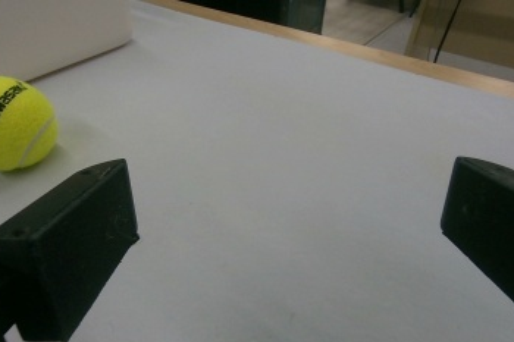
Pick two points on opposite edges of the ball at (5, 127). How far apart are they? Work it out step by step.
Real span ≈ 6.5 cm
Edge pixels: (5, 77), (5, 171)
Span in the image = 171 − 77 = 94 px
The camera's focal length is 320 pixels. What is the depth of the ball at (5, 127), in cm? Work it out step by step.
Depth = focal length × real span ÷ span in the image = 320 × 6.5 ÷ 94 = 22.1 cm
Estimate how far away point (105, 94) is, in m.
0.327
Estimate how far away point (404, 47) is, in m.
2.025
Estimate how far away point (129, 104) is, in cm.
31.4
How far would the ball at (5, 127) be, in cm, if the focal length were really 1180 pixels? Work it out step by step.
Depth = focal length × real span ÷ span in the image = 1180 × 6.5 ÷ 94 = 81.6 cm
